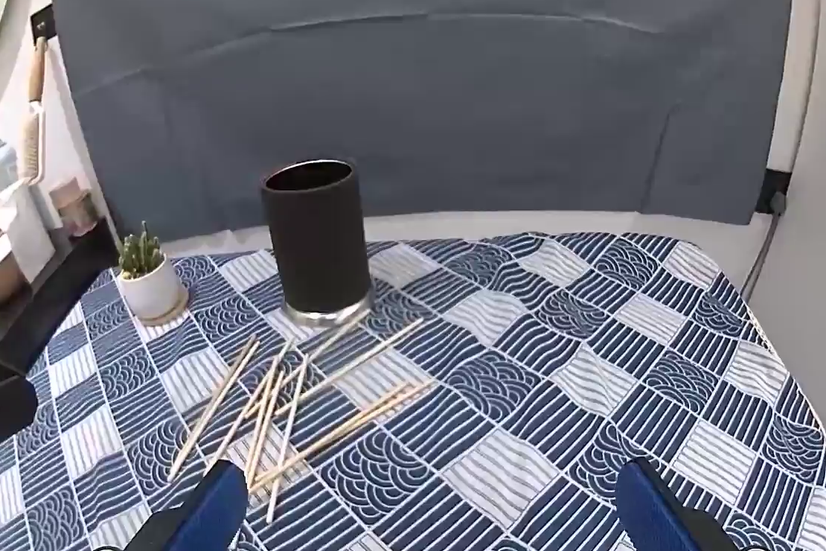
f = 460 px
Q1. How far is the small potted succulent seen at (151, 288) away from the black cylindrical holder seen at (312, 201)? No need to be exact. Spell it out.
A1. Two hundred fifty-four millimetres

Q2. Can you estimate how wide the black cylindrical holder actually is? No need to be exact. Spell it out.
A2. One hundred one millimetres

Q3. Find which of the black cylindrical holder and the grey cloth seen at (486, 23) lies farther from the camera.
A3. The grey cloth

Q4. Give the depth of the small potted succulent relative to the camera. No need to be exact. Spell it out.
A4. Four hundred ninety-nine millimetres

